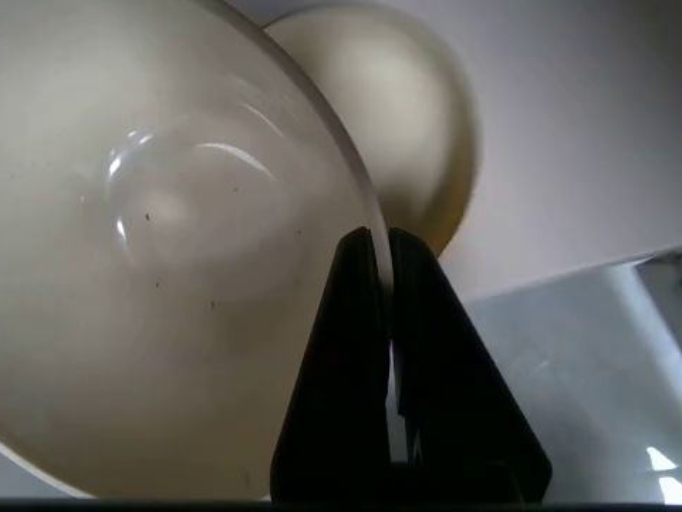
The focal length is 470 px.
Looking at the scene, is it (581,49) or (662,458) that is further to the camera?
(662,458)

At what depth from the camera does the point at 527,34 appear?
0.193 meters

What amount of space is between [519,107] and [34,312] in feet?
0.669

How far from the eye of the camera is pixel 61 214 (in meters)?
0.170

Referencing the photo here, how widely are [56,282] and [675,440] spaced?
0.615m

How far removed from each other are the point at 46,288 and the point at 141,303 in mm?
33

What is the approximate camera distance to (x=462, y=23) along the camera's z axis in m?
0.202

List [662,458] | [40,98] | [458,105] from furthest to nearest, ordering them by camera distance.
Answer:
[662,458] → [458,105] → [40,98]

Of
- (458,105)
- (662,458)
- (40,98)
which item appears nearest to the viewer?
(40,98)

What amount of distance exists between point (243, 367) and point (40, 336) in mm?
73

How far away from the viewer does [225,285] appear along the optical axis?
18.1 cm

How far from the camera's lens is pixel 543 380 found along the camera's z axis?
55.8cm

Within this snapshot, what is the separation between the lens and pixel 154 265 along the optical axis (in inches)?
7.28

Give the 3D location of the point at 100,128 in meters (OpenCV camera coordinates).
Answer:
(-0.084, -0.045, 0.163)

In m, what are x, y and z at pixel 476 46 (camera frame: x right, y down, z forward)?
(0.059, -0.091, 0.200)

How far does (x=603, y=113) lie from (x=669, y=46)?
0.034 metres

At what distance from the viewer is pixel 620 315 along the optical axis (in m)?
0.531

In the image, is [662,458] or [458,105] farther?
[662,458]

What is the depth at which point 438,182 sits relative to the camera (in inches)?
8.27

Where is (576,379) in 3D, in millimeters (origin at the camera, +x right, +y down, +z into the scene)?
(279, 146, 545)

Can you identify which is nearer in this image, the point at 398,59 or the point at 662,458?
the point at 398,59

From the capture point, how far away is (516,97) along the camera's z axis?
19.3cm

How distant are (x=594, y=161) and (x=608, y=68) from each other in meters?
0.038
